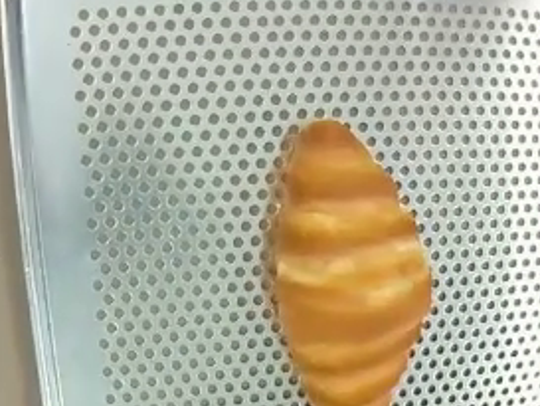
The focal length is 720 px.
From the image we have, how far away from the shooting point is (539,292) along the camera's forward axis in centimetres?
36.0

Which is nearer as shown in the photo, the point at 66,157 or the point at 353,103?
the point at 66,157

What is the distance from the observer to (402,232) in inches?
11.67

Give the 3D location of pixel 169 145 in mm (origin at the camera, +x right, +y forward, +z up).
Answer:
(-43, 310, 25)

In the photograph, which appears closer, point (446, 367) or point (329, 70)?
point (329, 70)

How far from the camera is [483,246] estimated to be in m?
0.349

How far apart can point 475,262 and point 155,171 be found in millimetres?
164

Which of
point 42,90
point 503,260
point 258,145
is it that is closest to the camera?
point 42,90

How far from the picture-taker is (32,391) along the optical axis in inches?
12.28

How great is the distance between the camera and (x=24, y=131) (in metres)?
0.293

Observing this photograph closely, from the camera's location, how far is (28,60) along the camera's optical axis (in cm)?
29.2

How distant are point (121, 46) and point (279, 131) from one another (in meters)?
0.079

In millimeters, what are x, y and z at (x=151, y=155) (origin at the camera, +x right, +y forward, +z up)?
(-51, 309, 21)

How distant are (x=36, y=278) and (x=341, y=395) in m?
0.143

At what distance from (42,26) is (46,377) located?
155 millimetres

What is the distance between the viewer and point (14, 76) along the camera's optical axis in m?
0.284

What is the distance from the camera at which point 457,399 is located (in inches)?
14.04

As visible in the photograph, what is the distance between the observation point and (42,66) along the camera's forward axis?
0.294 metres

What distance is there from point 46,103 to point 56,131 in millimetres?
13

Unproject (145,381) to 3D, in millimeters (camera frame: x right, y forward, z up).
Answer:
(-57, 320, -82)

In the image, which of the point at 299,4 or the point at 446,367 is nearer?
the point at 299,4

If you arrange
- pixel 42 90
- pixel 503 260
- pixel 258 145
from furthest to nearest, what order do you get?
pixel 503 260, pixel 258 145, pixel 42 90

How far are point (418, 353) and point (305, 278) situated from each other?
0.094 meters
